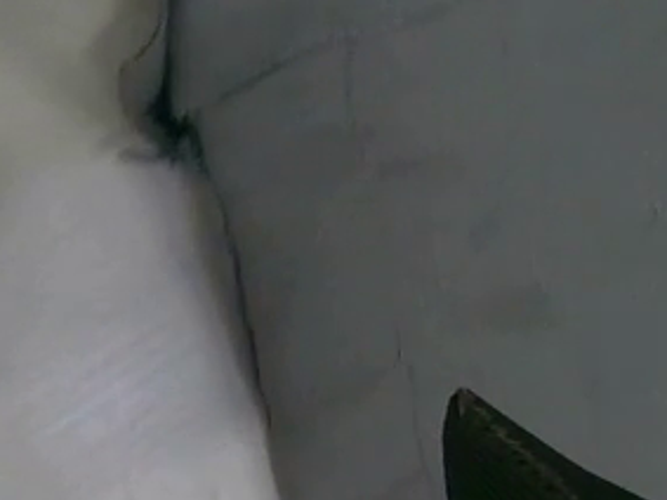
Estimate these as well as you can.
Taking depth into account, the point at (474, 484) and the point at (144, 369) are 11 centimeters apart.
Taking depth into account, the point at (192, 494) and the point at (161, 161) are 8 centimeters apart.
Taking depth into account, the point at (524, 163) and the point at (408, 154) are 4 centimeters apart.
